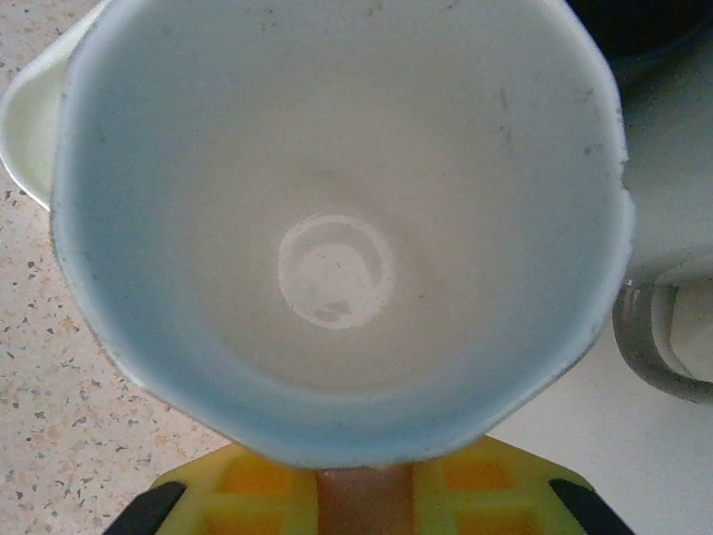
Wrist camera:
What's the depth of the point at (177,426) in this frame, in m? That's 0.160 metres.
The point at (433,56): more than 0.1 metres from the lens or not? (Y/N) N.
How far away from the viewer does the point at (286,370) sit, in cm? 10.2 centimetres.
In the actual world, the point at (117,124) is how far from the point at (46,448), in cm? It comes to 14.3 centimetres.
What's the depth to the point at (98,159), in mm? Somewhere near 62 millimetres.
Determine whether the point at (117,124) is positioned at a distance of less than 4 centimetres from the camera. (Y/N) N.
